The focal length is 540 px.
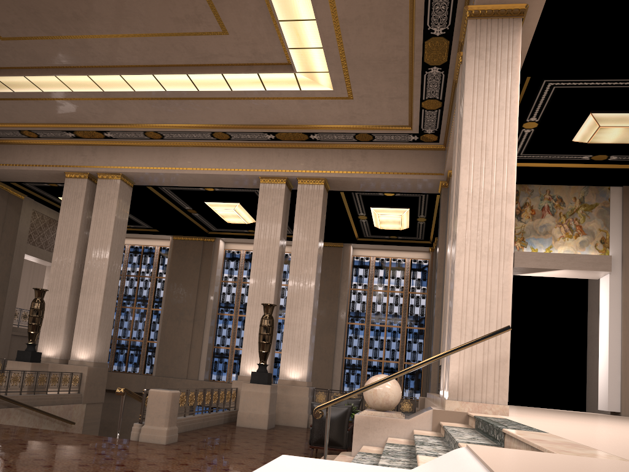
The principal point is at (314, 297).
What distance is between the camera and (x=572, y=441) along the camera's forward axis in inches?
136

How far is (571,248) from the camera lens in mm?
12898

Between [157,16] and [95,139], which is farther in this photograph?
[95,139]

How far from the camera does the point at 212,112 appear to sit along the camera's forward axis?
515 inches

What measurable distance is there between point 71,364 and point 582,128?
1339cm

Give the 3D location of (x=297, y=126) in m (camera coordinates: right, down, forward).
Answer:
(-0.42, -4.25, 13.38)

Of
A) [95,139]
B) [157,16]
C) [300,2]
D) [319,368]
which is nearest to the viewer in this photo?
[300,2]

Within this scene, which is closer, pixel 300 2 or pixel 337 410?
pixel 337 410

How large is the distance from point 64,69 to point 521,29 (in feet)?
31.6

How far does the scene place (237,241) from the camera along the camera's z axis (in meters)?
22.0

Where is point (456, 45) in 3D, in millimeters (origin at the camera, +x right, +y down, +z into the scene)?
(2509, -4470, 9591)

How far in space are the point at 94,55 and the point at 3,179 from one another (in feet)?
24.4

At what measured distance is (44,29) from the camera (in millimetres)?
10553

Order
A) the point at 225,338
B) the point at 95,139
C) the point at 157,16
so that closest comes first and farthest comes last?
the point at 157,16
the point at 95,139
the point at 225,338

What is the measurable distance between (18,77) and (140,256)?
11.0 metres

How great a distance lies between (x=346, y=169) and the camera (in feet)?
45.7

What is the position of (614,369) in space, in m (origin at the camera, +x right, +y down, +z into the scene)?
(6.83, 1.61, 12.31)

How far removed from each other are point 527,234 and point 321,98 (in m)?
5.88

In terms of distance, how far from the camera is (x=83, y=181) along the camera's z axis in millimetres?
15363

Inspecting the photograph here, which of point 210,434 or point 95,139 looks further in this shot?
point 95,139

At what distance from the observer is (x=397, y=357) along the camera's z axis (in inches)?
801

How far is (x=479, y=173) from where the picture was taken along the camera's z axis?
6976mm

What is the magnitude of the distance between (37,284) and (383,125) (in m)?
17.6
